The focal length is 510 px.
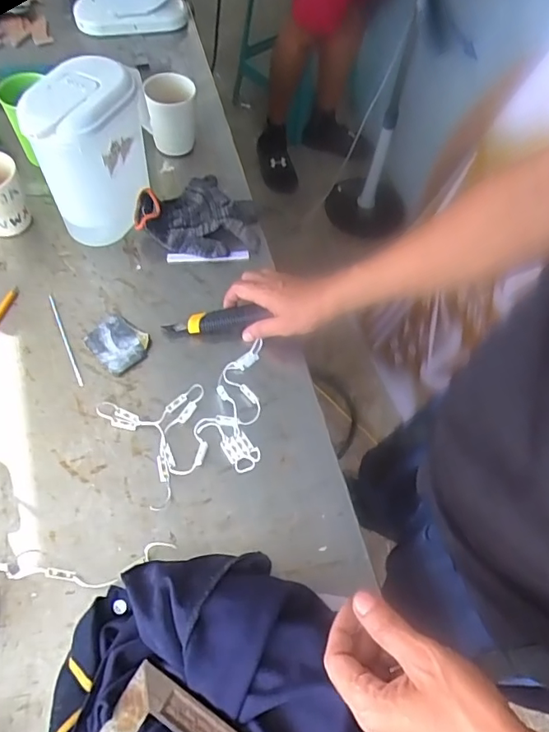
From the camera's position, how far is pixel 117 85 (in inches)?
22.87

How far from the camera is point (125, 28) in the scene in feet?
3.463

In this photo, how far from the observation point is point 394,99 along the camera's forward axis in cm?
140.1

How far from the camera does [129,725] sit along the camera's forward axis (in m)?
0.410

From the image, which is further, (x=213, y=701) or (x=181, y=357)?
(x=181, y=357)

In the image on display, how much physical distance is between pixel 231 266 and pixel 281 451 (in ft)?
0.889

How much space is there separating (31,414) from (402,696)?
0.467m

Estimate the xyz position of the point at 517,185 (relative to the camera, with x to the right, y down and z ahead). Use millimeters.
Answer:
(191, -142, 404)

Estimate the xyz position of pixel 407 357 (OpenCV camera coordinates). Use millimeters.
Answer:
(328, -21, 1265)

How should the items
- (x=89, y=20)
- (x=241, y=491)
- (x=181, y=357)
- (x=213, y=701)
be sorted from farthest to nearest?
1. (x=89, y=20)
2. (x=181, y=357)
3. (x=241, y=491)
4. (x=213, y=701)

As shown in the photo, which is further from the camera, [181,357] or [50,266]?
[50,266]

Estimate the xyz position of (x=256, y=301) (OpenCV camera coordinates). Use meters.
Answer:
(-0.022, -0.078, 0.617)

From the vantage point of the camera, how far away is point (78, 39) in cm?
106.8

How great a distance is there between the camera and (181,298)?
0.664 meters

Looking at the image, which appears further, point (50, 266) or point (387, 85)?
point (387, 85)

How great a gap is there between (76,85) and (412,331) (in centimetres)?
89.6

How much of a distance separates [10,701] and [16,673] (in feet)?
0.070

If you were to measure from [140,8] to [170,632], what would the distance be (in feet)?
3.746

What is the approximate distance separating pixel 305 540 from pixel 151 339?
0.297 meters

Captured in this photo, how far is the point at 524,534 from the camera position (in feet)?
1.076

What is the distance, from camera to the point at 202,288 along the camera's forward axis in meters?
0.678

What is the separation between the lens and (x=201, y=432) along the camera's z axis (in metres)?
0.565

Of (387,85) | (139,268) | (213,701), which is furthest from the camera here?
(387,85)
